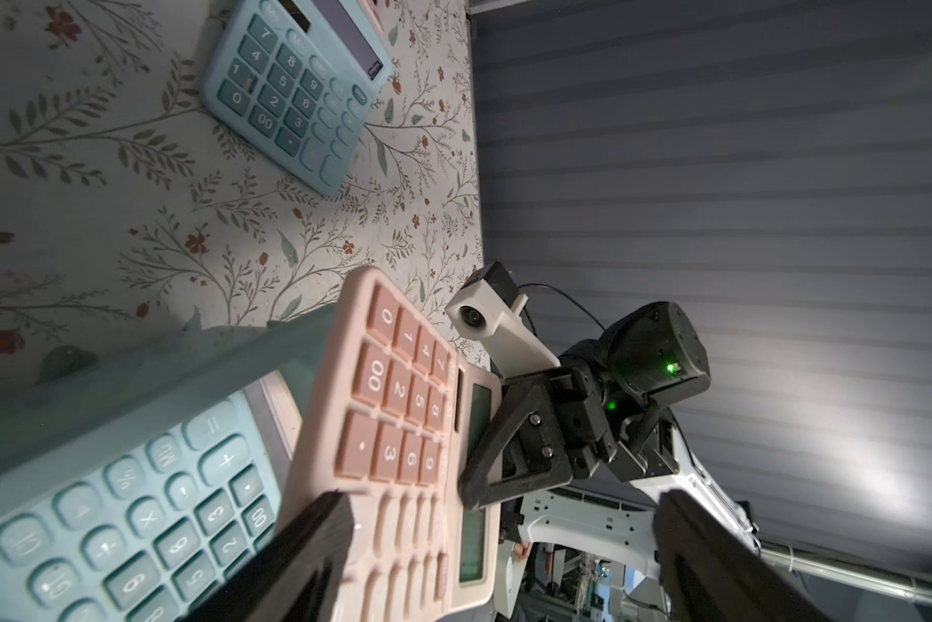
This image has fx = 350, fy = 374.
Input: Which direction, left or right, would a camera pan that heads toward the blue calculator at x=299, y=68?
Output: Left
Input: Which way, left or right, is the wrong direction to pan the camera to centre the blue calculator at x=299, y=68?
Output: Right
